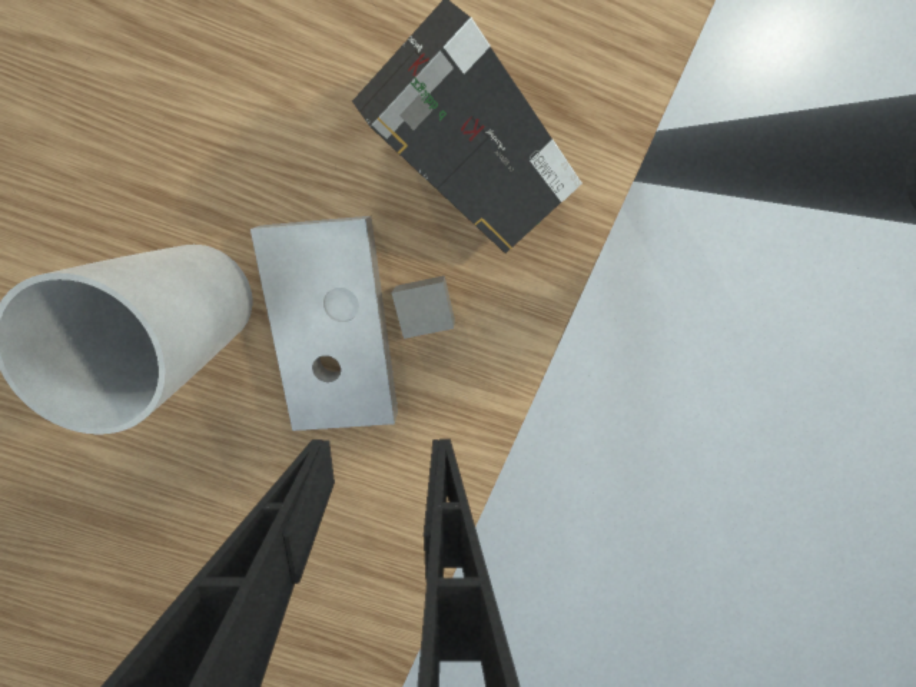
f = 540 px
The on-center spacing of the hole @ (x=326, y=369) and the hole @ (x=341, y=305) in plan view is 5 centimeters.
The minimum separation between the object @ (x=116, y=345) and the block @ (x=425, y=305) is 11 centimeters.
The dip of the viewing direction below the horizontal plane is 71 degrees.
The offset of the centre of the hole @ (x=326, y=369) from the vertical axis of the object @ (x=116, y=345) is 11 centimeters.
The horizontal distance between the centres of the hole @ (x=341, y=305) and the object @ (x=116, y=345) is 11 centimeters.
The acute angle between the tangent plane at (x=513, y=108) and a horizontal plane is 40 degrees.
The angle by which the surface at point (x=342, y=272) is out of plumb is 90 degrees.
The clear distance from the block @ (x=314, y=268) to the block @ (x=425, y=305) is 1 centimeter.
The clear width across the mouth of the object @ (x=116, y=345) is 8 centimeters.
